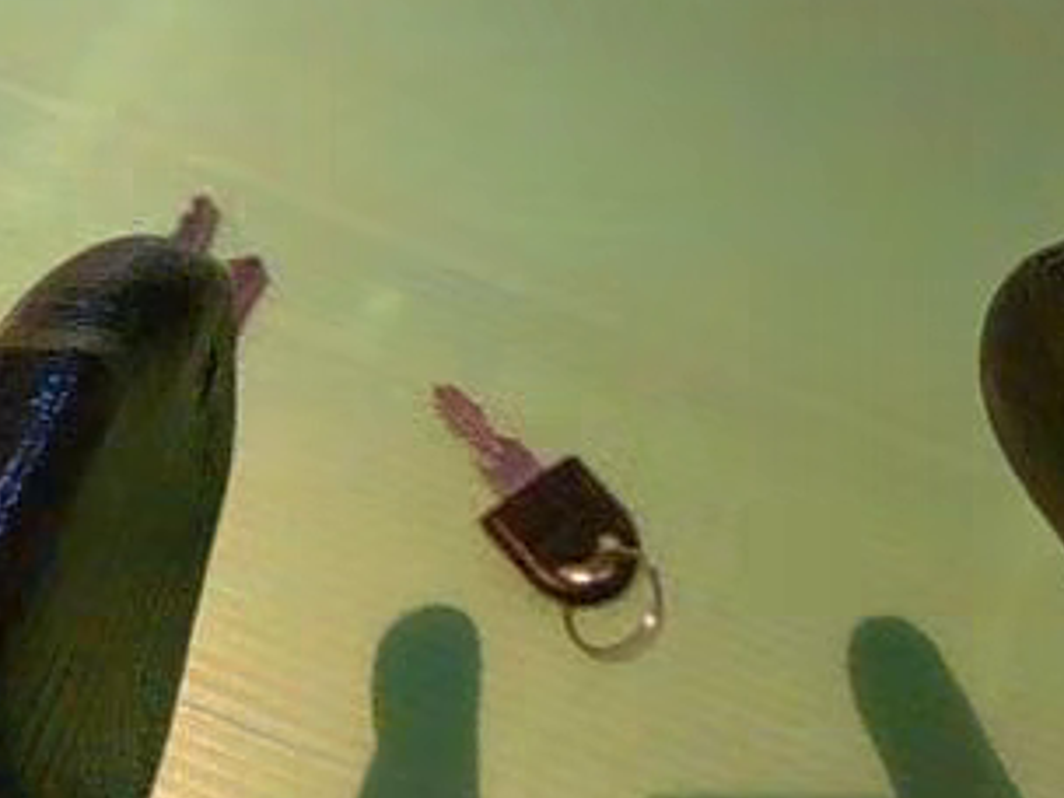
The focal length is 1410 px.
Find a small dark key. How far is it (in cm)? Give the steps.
Location: (561, 523)
Opposite edges: (435, 400), (626, 591)
Span in pixels = sqrt((626 - 435)^2 + (591 - 400)^2) = 270 px
Physical span ≈ 4.4 cm
Distance = focal length * physical span / span in pixels = 1410 * 4.4 / 270 = 23.0 cm
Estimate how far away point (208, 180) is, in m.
0.251
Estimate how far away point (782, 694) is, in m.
0.218
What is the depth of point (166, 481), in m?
0.084
